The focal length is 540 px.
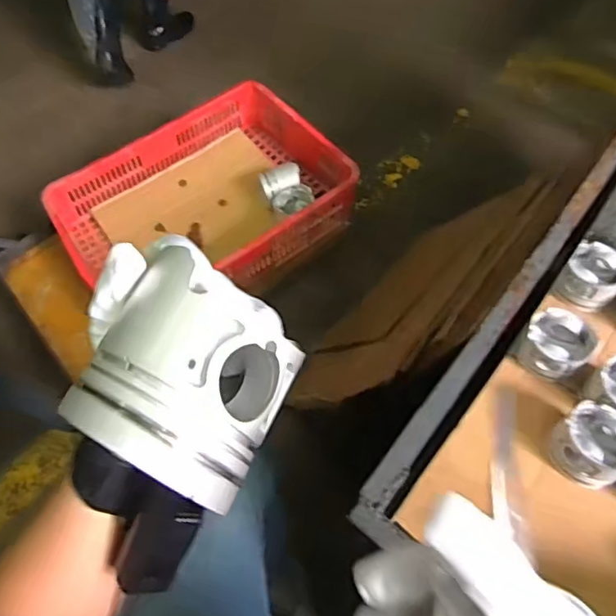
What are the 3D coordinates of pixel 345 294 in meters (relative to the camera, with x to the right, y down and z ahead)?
(0.087, -0.049, 1.494)

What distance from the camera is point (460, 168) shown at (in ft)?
4.805

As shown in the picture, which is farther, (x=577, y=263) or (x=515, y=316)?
(x=577, y=263)

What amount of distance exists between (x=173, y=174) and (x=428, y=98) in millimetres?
715

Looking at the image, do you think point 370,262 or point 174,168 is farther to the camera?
point 370,262

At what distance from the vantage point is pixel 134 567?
323 millimetres

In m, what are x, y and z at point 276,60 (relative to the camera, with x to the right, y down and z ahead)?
(-0.094, -0.716, 1.470)

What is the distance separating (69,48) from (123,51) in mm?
178

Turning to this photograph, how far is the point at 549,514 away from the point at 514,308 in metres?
0.401

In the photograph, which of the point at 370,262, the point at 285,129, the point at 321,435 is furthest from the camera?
the point at 370,262

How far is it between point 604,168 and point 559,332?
32.2 cm

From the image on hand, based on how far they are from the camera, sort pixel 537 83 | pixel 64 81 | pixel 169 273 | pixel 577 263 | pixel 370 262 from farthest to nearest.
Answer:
1. pixel 537 83
2. pixel 64 81
3. pixel 370 262
4. pixel 577 263
5. pixel 169 273

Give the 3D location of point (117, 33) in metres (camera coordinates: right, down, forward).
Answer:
(-0.645, -0.927, 1.624)

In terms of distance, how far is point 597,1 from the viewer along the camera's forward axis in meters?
2.115

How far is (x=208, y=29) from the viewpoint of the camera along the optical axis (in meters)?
1.982

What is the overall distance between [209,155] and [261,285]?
15.42 inches

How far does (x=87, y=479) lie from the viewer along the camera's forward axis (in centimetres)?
33.0

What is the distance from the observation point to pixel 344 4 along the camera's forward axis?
4.473 ft

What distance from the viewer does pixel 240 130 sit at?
1.370 meters

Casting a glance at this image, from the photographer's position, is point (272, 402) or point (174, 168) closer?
point (272, 402)

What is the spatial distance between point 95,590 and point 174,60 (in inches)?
72.85

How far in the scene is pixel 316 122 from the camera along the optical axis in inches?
58.97

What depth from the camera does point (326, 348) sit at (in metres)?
1.301
